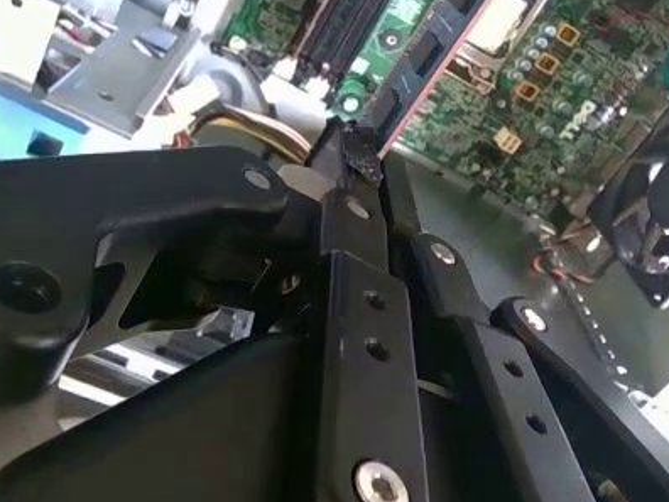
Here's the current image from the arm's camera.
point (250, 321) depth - 11.5 cm
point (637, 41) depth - 36.6 cm
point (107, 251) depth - 8.5 cm
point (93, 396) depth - 28.6 cm
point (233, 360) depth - 8.2 cm
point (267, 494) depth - 6.8 cm
